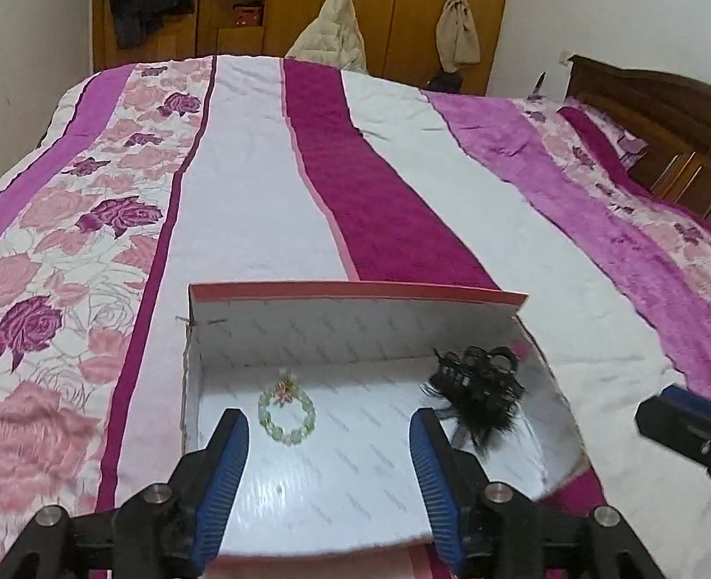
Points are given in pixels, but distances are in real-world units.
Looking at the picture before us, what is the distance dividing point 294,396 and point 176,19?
3009 millimetres

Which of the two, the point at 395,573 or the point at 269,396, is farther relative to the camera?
the point at 269,396

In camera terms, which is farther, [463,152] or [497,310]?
[463,152]

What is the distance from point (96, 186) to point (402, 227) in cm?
47.3

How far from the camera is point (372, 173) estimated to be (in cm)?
67.6

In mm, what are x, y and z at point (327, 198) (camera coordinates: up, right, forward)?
(134, -39, 553)

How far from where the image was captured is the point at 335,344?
30.5 centimetres

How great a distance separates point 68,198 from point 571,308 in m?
0.74

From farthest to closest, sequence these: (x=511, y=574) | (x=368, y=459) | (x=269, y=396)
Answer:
1. (x=269, y=396)
2. (x=368, y=459)
3. (x=511, y=574)

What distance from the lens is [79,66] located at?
1.90m

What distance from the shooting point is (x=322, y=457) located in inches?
9.65

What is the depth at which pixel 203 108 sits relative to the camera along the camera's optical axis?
0.82 meters

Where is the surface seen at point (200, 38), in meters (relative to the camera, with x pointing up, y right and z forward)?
(1.887, -1.079, 2.218)

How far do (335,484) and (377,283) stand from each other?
0.14 metres

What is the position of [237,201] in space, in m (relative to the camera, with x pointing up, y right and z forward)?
(0.124, -0.161, 0.505)

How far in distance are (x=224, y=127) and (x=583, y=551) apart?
0.89 meters

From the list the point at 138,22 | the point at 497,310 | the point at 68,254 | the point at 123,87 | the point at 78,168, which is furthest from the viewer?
the point at 138,22

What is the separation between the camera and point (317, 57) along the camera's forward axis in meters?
2.01

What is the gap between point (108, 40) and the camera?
6.586ft

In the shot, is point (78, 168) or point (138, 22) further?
point (138, 22)

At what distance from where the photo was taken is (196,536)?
60mm

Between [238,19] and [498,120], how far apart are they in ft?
6.46

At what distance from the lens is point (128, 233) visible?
39.3 centimetres
